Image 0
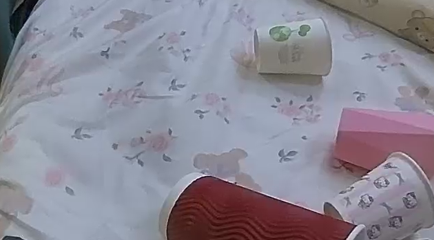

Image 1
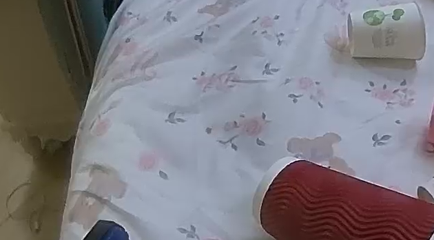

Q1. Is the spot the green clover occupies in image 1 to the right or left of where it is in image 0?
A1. right

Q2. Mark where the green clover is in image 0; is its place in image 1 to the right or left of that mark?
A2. right

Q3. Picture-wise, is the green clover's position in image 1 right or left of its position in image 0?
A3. right

